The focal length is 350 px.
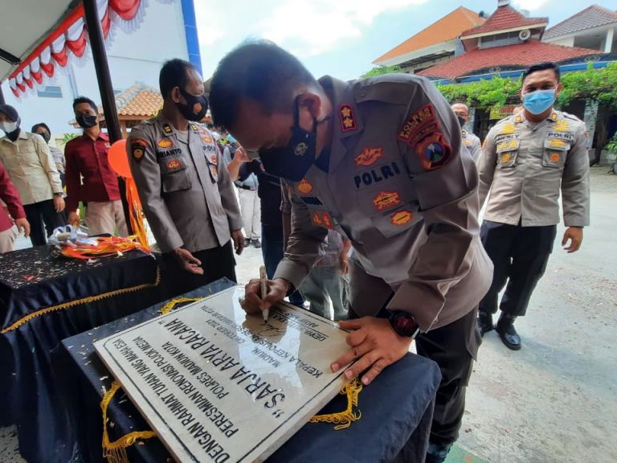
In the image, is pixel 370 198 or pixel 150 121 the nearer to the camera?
pixel 370 198

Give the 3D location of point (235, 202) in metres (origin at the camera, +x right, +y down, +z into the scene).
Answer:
(-0.51, -0.20, 2.40)

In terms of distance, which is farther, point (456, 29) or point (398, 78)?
point (456, 29)

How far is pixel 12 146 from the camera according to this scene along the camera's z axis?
3.56 metres

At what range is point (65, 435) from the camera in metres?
1.56

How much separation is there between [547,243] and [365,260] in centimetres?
176

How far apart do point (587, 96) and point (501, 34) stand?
7.40 m

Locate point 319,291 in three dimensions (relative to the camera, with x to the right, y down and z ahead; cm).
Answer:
(7, 40, 230)

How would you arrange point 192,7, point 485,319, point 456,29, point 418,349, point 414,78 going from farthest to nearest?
point 456,29, point 192,7, point 485,319, point 418,349, point 414,78

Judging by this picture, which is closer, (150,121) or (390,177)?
(390,177)

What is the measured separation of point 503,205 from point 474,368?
3.59 feet

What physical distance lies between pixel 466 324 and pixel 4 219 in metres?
3.33

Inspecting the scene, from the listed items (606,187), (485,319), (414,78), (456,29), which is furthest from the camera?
(456,29)

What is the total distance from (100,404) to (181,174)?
150cm

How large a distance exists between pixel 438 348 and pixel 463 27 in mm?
28688

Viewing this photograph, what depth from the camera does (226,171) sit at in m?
2.37

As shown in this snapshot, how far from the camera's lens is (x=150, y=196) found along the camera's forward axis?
6.29 ft

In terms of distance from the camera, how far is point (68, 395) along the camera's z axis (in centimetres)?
107

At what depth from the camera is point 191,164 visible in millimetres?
2067

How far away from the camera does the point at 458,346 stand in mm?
1161

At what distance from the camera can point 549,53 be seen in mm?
14635

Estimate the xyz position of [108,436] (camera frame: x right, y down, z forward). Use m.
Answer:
(-0.40, 0.41, 0.69)

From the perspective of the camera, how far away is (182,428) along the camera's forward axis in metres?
0.62
